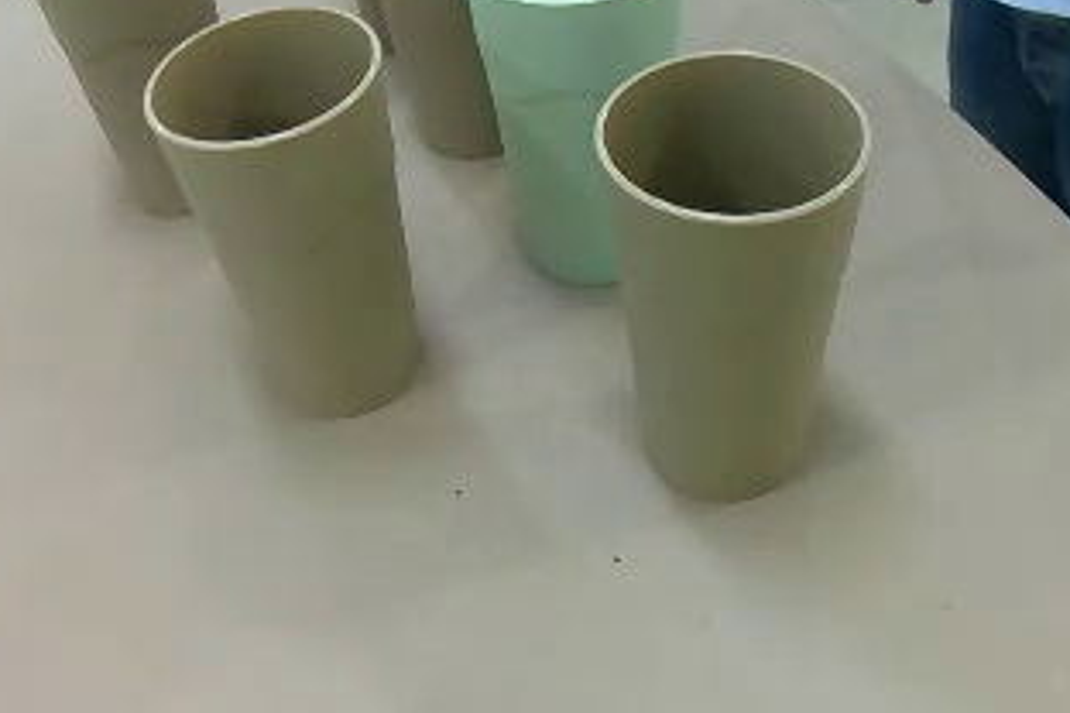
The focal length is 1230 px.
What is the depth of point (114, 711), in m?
0.45
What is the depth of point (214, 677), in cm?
45.2
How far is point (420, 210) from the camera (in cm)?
60.9
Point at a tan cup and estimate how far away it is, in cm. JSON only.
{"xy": [330, 210], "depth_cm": 43.4}
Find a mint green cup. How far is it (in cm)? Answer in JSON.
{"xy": [605, 18], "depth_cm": 44.1}
